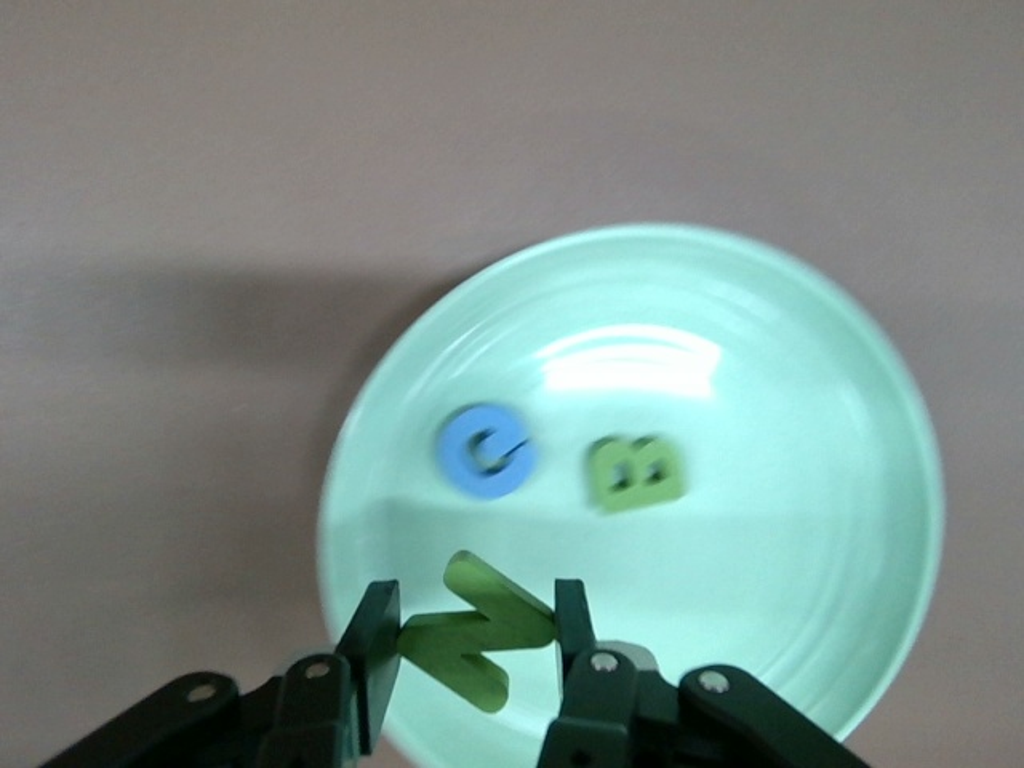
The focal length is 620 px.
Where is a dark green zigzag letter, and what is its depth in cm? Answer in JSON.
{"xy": [476, 629], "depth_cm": 14.1}
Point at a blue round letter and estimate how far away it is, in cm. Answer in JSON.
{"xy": [488, 452], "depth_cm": 19.8}
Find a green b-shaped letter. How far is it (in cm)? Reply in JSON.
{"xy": [636, 471], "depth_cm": 20.4}
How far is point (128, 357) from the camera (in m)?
0.197
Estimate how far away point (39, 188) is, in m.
0.190
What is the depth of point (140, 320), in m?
0.196
